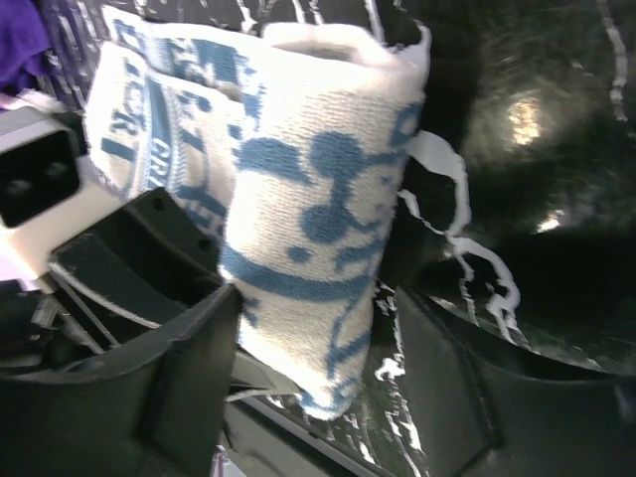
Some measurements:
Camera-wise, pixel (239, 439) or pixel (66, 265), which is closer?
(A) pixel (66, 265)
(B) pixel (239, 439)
A
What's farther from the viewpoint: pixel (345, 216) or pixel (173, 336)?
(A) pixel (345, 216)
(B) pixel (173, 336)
A
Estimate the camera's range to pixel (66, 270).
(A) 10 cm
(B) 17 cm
B
